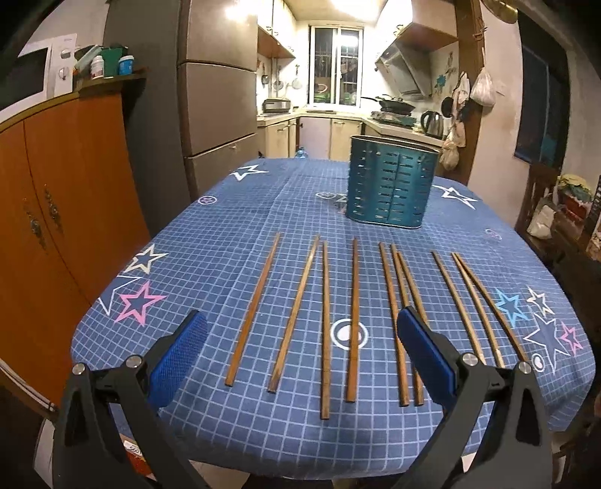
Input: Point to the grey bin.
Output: not visible
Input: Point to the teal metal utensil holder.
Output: (390, 184)
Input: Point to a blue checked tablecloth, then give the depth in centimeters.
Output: (233, 225), 39.1 centimetres
